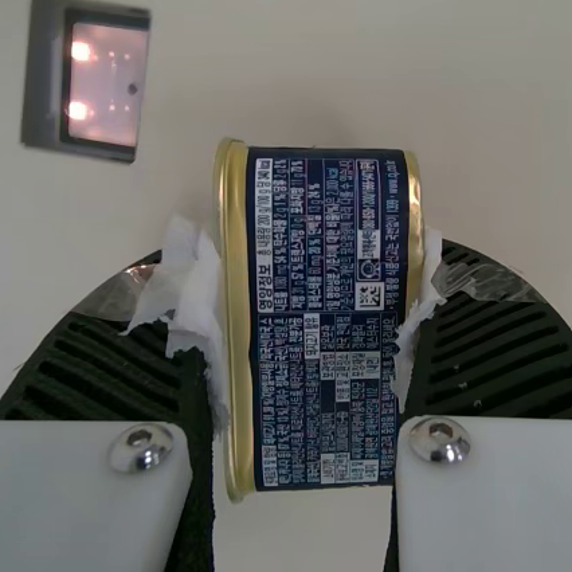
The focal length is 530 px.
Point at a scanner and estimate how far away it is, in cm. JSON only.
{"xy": [102, 82], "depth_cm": 21.7}
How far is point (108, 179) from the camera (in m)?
0.222
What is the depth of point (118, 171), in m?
0.221
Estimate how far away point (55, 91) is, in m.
0.219
